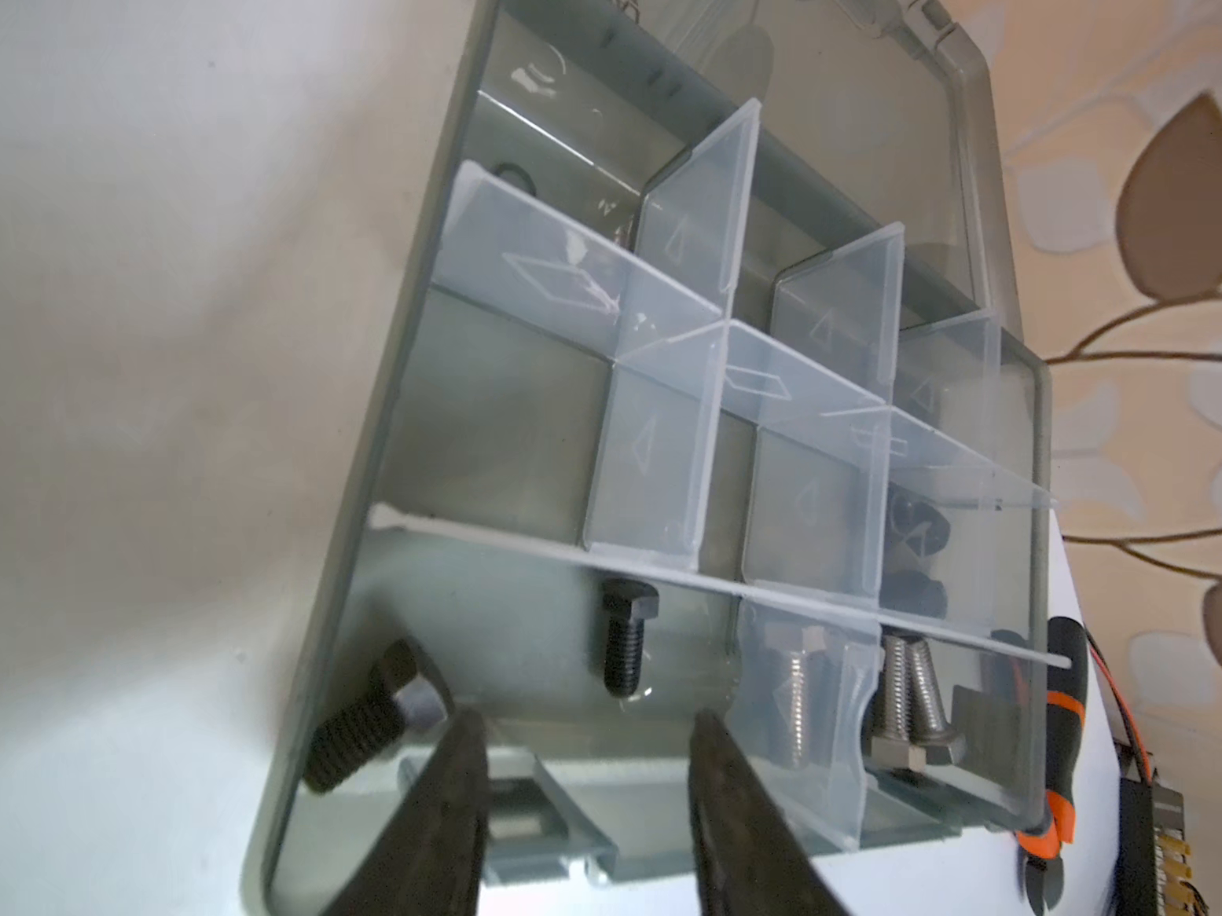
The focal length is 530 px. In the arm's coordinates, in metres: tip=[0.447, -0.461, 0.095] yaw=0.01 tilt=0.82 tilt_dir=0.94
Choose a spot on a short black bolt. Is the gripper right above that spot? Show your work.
Short black bolt: pixel (361, 724)
Going straight down, the gripper lands at: (461, 669)
Gap right in the image ~ -0.028 m
Gap up in the image ~ -0.006 m
Image right, in the arm's axes = (cos(yaw), sin(yaw)) = (cos(0.01), sin(0.01)) = (1.000, 0.010)
Image up, in the arm's axes = (-sin(yaw), cos(yaw)) = (-0.010, 1.000)
Move = gap right * image right + gap up * image up = -0.028 * (1.000, 0.010) + (-0.006) * (-0.010, 1.000) = (-0.028, -0.006) m
New position = tip + move = (0.447, -0.461) + (-0.028, -0.006) = (0.419, -0.467) m
Distance to move = sqrt((-0.028)**2 + (-0.006)**2) = 0.029 m
Lined up (within 0.02 m)? 0.029 >= 0.02, so no
